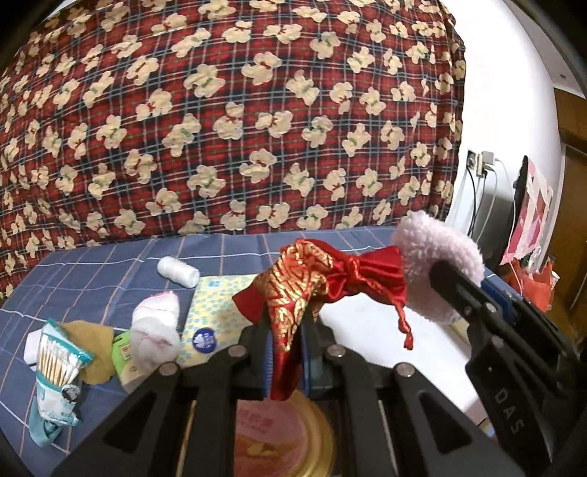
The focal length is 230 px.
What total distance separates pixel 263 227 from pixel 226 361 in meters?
0.459

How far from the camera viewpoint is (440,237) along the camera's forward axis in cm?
10.7

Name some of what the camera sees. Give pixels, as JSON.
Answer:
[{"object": "blue checked cloth", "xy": [91, 272]}]

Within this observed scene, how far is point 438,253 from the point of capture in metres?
0.107

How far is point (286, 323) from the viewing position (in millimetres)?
93

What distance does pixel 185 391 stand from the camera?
0.063 m

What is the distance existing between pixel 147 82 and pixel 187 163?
0.655 ft

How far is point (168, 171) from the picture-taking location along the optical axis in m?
0.380

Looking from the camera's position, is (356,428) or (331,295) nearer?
(356,428)

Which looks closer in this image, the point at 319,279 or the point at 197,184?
the point at 319,279

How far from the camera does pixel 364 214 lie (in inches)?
22.27

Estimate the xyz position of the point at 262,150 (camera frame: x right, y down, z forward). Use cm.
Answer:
(-5.0, -20.1, 41.9)

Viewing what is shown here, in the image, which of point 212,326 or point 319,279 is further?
point 212,326

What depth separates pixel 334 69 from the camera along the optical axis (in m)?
0.362

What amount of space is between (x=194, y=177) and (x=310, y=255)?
1.244ft

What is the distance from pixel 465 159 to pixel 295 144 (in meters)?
0.650

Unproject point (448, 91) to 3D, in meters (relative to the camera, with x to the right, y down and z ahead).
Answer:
(0.478, -0.471, 0.402)

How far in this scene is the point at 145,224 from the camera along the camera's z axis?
1.385 ft
